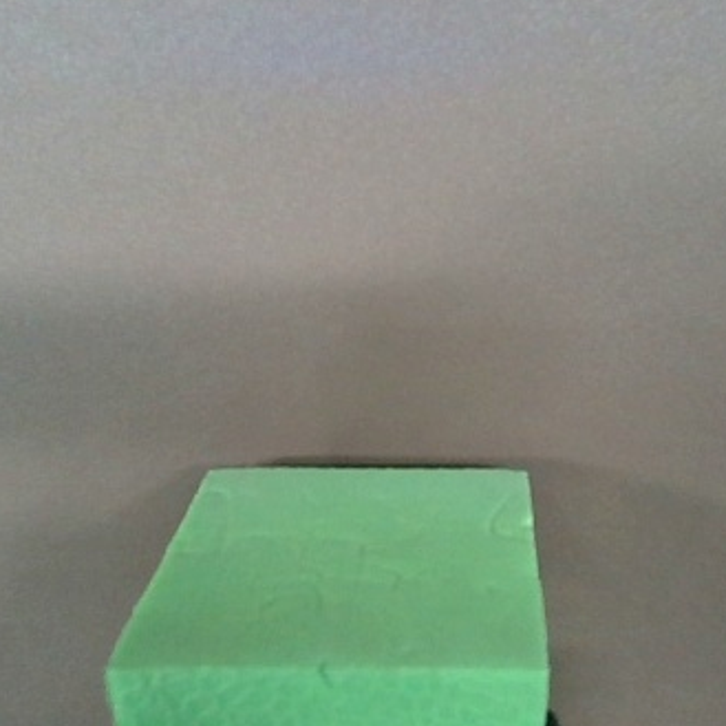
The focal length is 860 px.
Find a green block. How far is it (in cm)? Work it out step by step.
Pixel: (327, 665)
Endpoints: (115, 716), (543, 720)
Span in pixels = √((543 − 115)² + (720 − 716)²) = 428 px
True span ≈ 5.8 cm
Distance = focal length × true span ÷ span in pixels = 860 × 5.8 ÷ 428 = 11.7 cm
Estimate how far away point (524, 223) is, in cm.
15.3
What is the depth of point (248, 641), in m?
0.12
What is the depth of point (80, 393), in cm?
17.0
